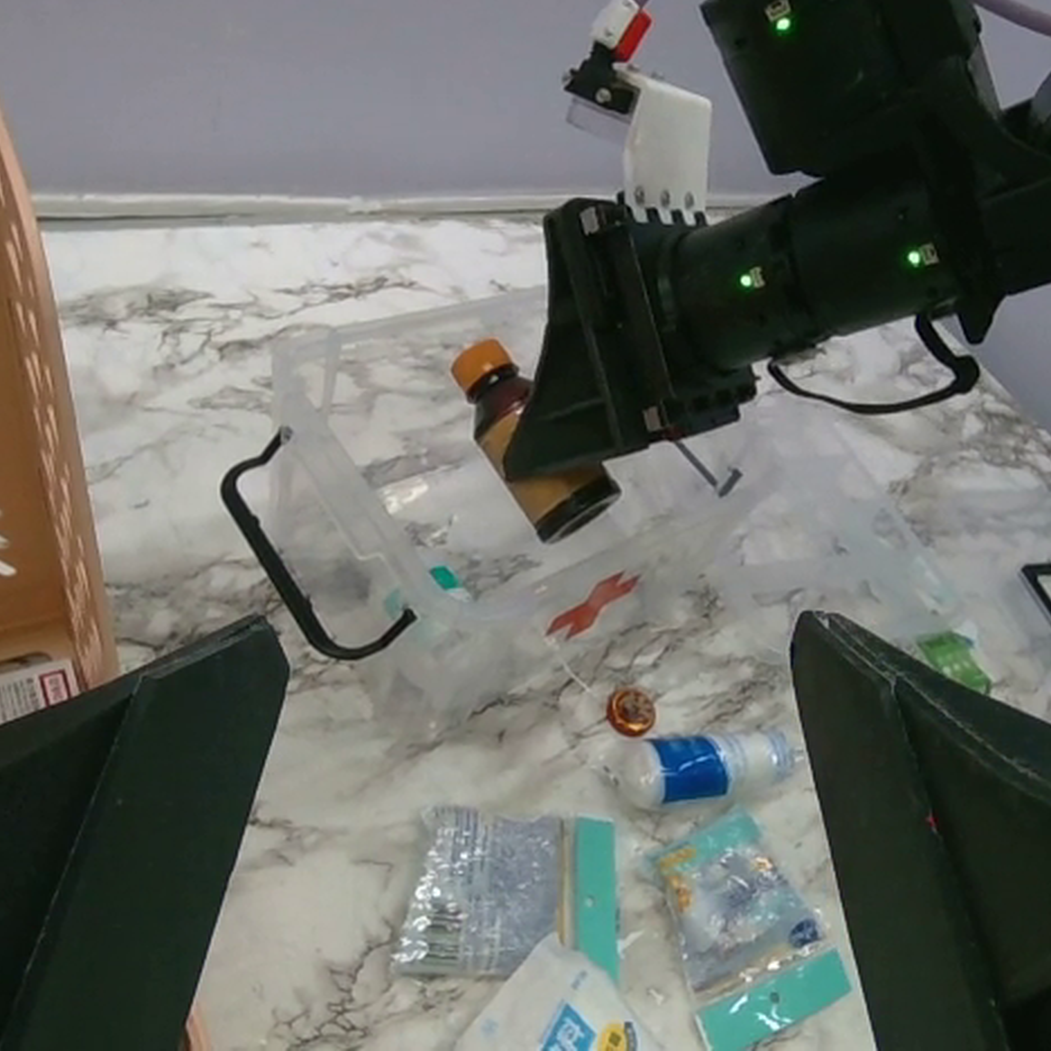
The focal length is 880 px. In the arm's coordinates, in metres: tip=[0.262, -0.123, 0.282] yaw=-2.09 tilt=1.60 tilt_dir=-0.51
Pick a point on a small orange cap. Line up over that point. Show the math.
Small orange cap: at (483, 355)
Spot straight below the gripper: (345, 1012)
Gap right in the image ~ 0.008 m
Gap up in the image ~ 0.254 m
Image right, in the arm's axes = (cos(yaw), sin(yaw)) = (cos(-2.09), sin(-2.09)) = (-0.496, -0.868)
Image up, in the arm's axes = (-sin(yaw), cos(yaw)) = (0.868, -0.496)
Move = gap right * image right + gap up * image up = 0.008 * (-0.496, -0.868) + 0.254 * (0.868, -0.496) = (0.217, -0.133) m
Goal = tip + move = (0.262, -0.123) + (0.217, -0.133) = (0.479, -0.256) m
Distance to move = sqrt(0.217**2 + (-0.133)**2) = 0.255 m
Lined up before moving (within 0.02 m)? 0.255 >= 0.02, so no
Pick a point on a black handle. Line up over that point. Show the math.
Black handle: at (279, 573)
Spot straight below the gripper: (345, 1012)
Gap right in the image ~ -0.059 m
Gap up in the image ~ 0.139 m
Image right, in the arm's axes = (cos(yaw), sin(yaw)) = (cos(-2.09), sin(-2.09)) = (-0.496, -0.868)
Image up, in the arm's axes = (-sin(yaw), cos(yaw)) = (0.868, -0.496)
Move = gap right * image right + gap up * image up = -0.059 * (-0.496, -0.868) + 0.139 * (0.868, -0.496) = (0.150, -0.018) m
Goal = tip + move = (0.262, -0.123) + (0.150, -0.018) = (0.412, -0.141) m
Distance to move = sqrt(0.150**2 + (-0.018)**2) = 0.151 m
Lined up before moving (within 0.02 m)? 0.151 >= 0.02, so no
